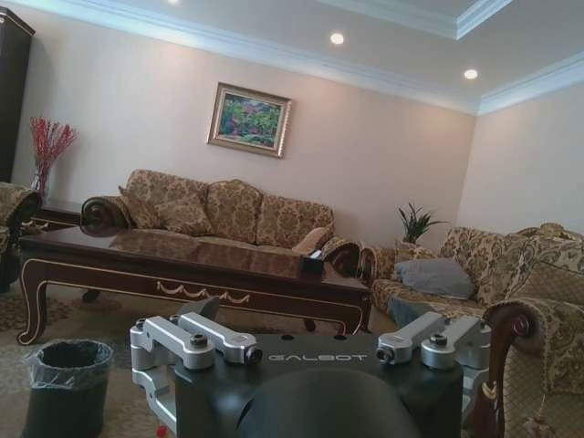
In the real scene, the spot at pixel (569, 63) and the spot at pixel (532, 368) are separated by 9.6 ft, point to point.
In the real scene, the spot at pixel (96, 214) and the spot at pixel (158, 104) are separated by 4.7 ft, point to point.
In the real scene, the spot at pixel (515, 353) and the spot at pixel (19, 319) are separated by 7.9 ft, point to point.
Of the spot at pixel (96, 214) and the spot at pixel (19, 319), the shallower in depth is the spot at pixel (19, 319).
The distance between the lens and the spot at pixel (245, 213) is 11.5 ft.
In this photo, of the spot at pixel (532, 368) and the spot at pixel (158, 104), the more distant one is the spot at pixel (158, 104).
